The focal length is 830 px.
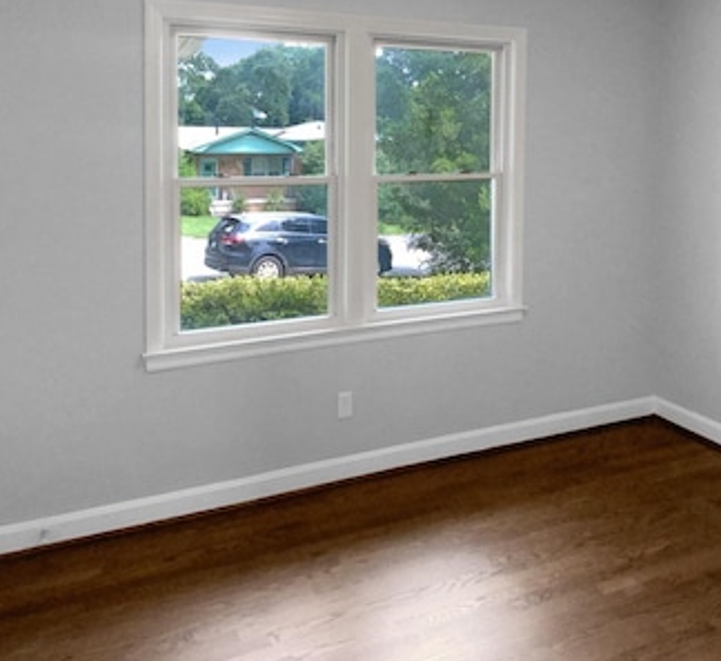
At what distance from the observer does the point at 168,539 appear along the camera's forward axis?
341 centimetres

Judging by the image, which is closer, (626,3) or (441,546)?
(441,546)

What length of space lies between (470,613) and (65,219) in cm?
212

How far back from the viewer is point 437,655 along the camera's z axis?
2.53 meters

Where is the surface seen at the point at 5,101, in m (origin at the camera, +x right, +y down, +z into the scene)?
(-1.30, -0.83, 3.16)

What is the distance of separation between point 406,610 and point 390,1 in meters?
2.67

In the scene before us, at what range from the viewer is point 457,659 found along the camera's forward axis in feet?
8.22

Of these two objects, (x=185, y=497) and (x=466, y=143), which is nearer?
(x=185, y=497)

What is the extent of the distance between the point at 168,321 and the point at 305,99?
1.17 meters

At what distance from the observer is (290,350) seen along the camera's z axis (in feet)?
12.6

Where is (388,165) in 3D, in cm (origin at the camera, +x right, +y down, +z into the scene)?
(13, -77, 406)

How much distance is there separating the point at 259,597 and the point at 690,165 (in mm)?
3270

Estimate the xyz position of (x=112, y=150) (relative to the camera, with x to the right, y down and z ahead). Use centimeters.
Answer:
(-97, -70, 336)

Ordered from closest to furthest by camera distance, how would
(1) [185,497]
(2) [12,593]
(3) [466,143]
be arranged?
(2) [12,593] < (1) [185,497] < (3) [466,143]

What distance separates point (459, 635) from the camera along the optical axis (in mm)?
2649

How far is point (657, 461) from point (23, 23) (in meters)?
3.46

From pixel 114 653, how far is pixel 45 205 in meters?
1.69

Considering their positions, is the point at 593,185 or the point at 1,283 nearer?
the point at 1,283

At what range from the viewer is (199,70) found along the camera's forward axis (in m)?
3.59

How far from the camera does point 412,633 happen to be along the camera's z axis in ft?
8.76

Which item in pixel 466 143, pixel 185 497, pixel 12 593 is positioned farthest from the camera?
pixel 466 143

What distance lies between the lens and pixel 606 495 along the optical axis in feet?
12.5

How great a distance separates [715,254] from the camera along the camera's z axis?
4444mm
